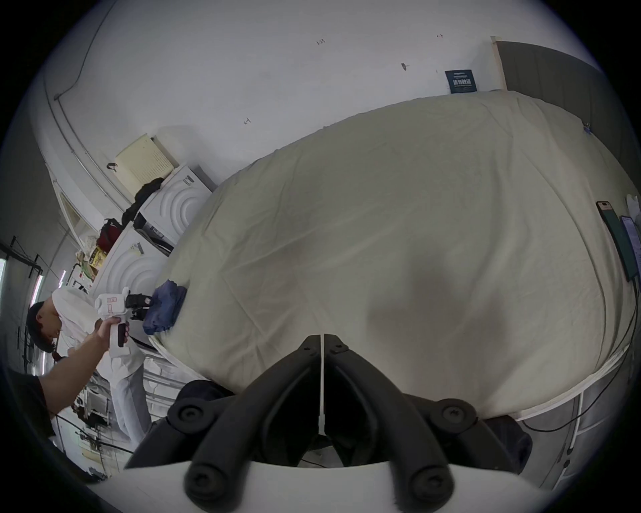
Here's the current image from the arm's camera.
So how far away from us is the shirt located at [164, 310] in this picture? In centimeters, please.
43.4
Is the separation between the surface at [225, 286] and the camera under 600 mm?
Yes.
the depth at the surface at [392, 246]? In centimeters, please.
25.4
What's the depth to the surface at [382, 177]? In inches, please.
14.1
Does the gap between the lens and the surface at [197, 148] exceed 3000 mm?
No.
